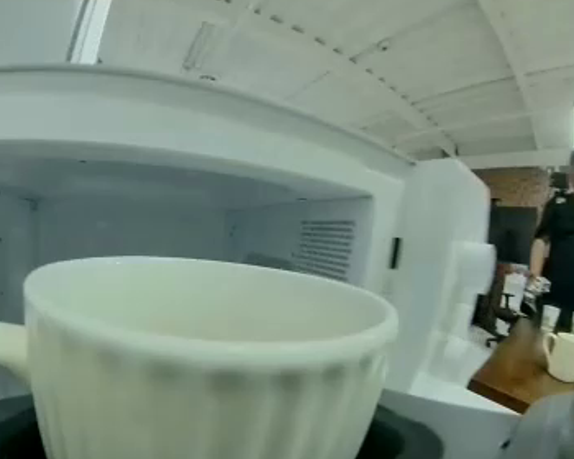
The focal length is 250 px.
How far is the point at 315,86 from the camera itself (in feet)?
10.218

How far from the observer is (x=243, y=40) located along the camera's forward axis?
2.249m

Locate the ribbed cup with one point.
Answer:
(210, 418)

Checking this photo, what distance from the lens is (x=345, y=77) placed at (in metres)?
2.636

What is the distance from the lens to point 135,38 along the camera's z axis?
6.340 ft

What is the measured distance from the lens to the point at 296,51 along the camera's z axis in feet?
7.302

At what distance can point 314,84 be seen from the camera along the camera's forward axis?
121.29 inches

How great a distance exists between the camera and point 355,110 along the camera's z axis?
3675 millimetres
